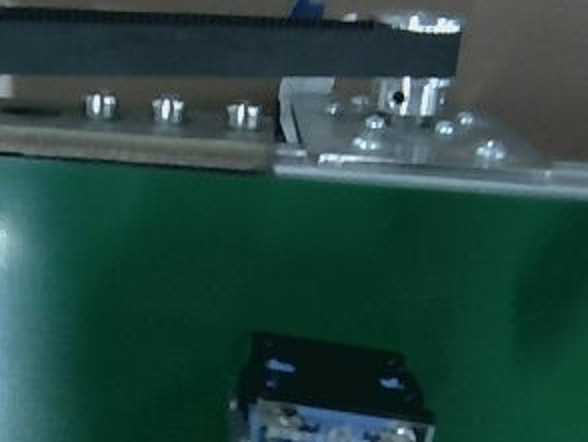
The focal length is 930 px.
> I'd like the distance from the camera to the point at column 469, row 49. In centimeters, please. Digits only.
24.5
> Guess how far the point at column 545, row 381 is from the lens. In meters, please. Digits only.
0.195
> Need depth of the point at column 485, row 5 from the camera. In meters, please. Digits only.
0.242
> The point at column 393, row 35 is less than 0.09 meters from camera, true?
no
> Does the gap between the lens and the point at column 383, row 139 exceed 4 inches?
yes
